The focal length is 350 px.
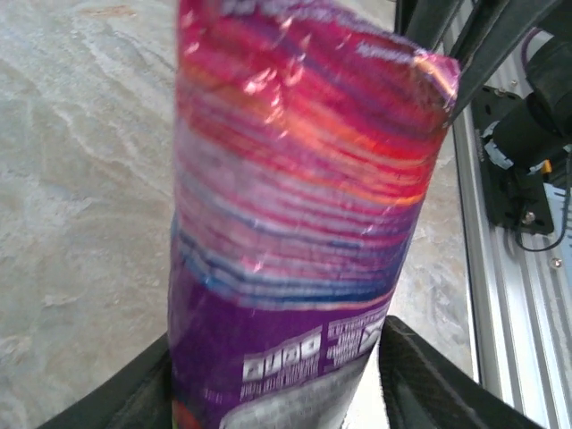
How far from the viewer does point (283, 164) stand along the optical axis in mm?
49

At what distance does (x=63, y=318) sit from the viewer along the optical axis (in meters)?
0.24

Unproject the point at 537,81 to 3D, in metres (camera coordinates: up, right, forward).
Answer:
(0.122, 0.229, 0.314)

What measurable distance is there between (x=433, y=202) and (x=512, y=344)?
14.2 centimetres

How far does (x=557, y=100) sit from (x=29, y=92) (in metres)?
0.47

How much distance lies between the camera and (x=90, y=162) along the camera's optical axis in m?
0.30

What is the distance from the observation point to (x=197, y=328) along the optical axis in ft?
0.21

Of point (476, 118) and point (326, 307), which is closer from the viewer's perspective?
point (326, 307)

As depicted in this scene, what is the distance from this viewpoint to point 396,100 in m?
0.05

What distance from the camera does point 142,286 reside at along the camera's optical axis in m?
0.26

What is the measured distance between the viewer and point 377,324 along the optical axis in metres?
0.08

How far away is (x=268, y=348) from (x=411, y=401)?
0.126 ft

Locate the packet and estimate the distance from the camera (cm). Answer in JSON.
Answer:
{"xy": [295, 206], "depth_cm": 5.3}

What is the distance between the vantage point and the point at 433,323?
29.2 centimetres

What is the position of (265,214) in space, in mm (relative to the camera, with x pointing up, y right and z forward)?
(0, -3, 53)

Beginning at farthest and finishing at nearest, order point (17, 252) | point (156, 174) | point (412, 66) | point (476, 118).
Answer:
point (476, 118) → point (156, 174) → point (17, 252) → point (412, 66)

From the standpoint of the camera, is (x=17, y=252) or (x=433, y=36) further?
(x=17, y=252)

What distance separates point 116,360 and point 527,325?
1.112 feet
